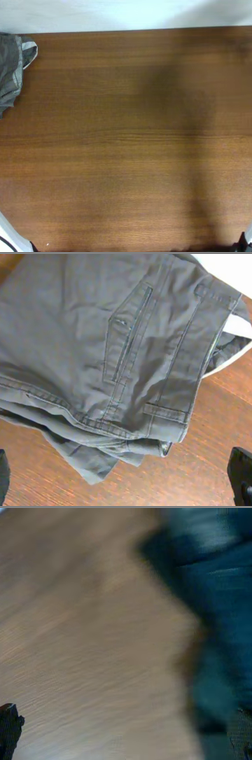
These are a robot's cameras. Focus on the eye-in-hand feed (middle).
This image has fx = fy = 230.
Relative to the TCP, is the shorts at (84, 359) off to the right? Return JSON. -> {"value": false}
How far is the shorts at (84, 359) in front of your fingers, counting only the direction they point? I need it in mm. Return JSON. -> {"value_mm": 168}
